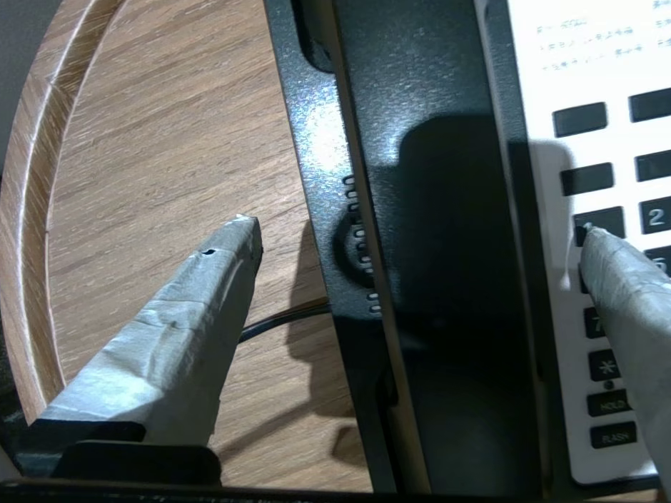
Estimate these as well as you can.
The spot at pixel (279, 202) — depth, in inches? Depth: 7.8 in.
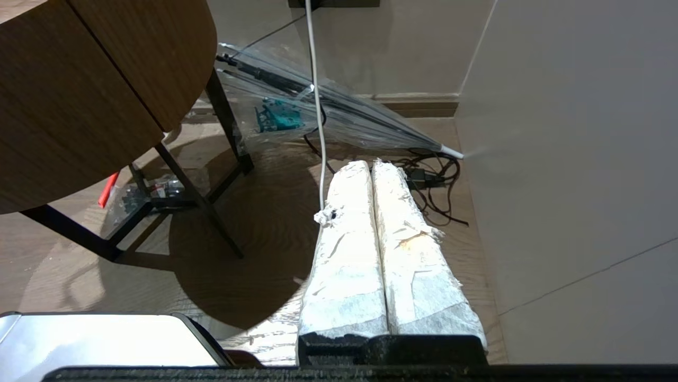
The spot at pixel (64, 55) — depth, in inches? Depth: 9.6 in.
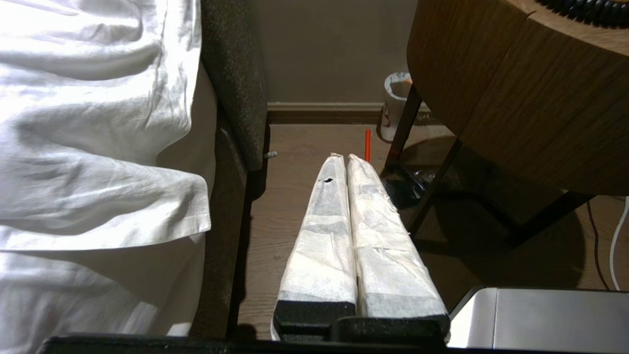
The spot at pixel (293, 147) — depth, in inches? Depth: 36.6 in.
